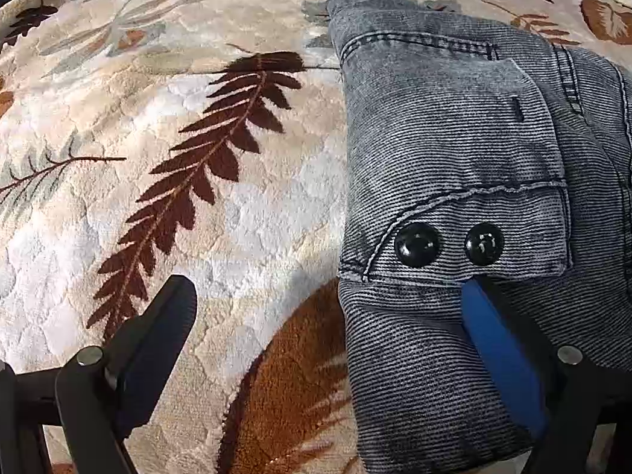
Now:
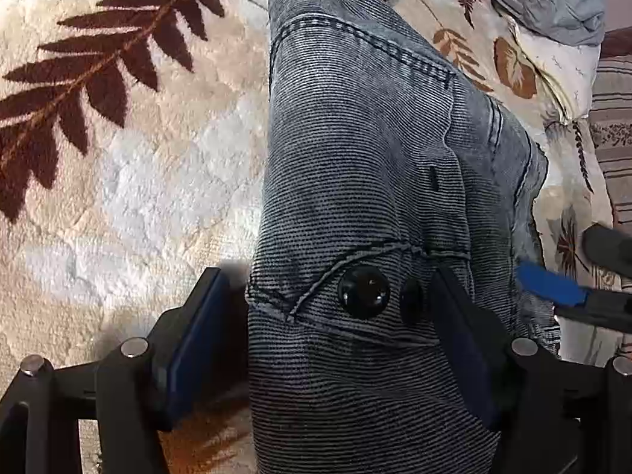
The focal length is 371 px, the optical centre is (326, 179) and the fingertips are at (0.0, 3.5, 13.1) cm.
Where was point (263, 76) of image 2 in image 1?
[342, 118]
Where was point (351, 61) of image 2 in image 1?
[383, 61]
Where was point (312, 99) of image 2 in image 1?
[361, 110]
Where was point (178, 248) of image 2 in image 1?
[288, 250]
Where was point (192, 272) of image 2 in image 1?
[299, 265]
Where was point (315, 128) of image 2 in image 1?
[366, 129]
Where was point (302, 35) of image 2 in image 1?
[346, 64]
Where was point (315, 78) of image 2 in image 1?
[360, 93]
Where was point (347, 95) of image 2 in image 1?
[382, 92]
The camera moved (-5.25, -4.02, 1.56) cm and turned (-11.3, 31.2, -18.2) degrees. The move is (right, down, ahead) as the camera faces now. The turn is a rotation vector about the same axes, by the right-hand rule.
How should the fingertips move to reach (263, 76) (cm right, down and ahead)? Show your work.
Same point in image 1: (342, 118)
Lens distortion: small
With the camera's turn undone = (342, 118) rotated by (11.3, -31.2, 18.2) degrees = (158, -1)
Parallax in x = 158 − 263 = -105 px
Pixels from centre = 158 − 326 = -168 px
Depth = (focal length × move right − pixels from centre × move ahead) ÷ parallax = (371 × (-5.25) − (-168) × 1.56) ÷ (-105) = (-1947.75 − (-262.08)) ÷ (-105) = -1685.67 ÷ (-105) = 16.1 cm
Right of the camera ≈ -2.8 cm
Down from the camera ≈ -4.7 cm
Offset = (right, down, depth) − fingertips = (-2.8, -4.7, 16.1) − (0.0, 3.5, 13.1) = (-2.8, -8.2, 3.0) cm
Would the fingertips close on that exact spot? no
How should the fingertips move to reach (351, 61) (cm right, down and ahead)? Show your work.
Same point in image 1: (383, 61)
Lens distortion: small
With the camera's turn undone = (383, 61) rotated by (11.3, -31.2, 18.2) degrees = (225, -40)
Parallax in x = 225 − 351 = -126 px
Pixels from centre = 225 − 326 = -101 px
Depth = (focal length × move right − pixels from centre × move ahead) ÷ parallax = (371 × (-5.25) − (-101) × 1.56) ÷ (-126) = (-1947.75 − (-157.56)) ÷ (-126) = -1790.19 ÷ (-126) = 14.2 cm
Right of the camera ≈ 1.0 cm
Down from the camera ≈ -4.7 cm
Offset = (right, down, depth) − fingertips = (1.0, -4.7, 14.2) − (0.0, 3.5, 13.1) = (1.0, -8.2, 1.1) cm
Would the fingertips close on that exact spot? no
